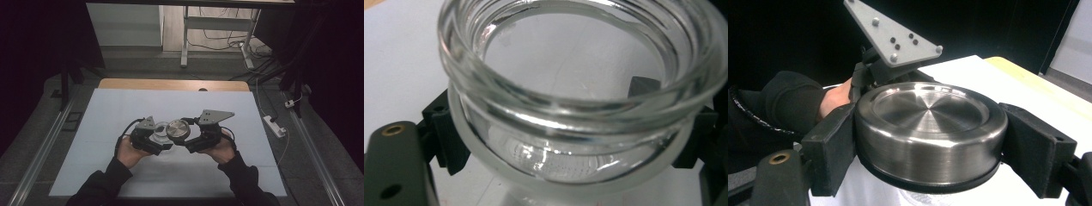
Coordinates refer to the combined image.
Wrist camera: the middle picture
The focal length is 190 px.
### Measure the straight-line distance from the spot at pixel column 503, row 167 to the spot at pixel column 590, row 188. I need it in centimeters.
3 cm.

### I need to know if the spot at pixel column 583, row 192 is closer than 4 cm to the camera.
No.

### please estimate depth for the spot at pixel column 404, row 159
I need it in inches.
2 in.

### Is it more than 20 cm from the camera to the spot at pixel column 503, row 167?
No.

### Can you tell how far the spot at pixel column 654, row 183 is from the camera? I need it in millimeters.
178 mm.

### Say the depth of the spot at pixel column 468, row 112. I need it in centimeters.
8 cm.

